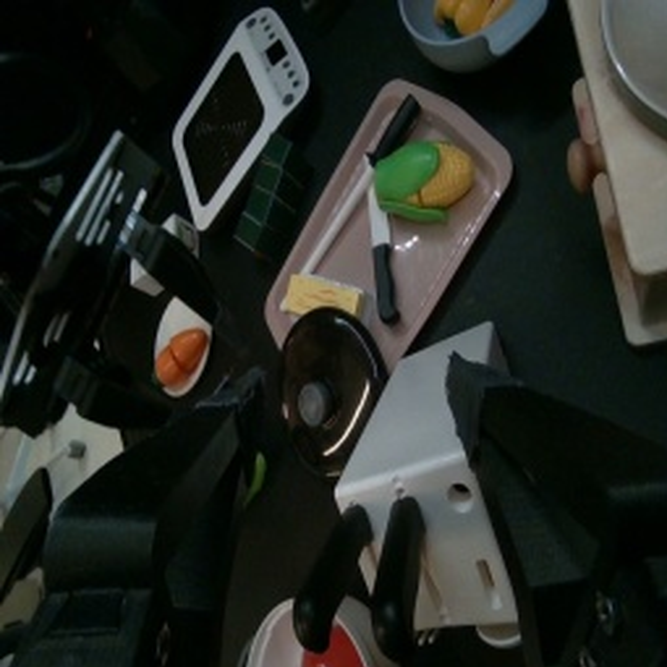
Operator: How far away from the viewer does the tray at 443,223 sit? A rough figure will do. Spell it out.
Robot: thirty-four centimetres
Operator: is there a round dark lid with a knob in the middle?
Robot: yes, there's a shiny dark lid with a grey knob overlapping the end of the pink tray.
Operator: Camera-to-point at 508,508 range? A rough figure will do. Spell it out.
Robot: eleven centimetres
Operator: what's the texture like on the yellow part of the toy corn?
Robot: it's bumpy, with rows of little raised kernels.
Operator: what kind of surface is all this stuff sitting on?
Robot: it's all laid out on a dark, blackish surface.
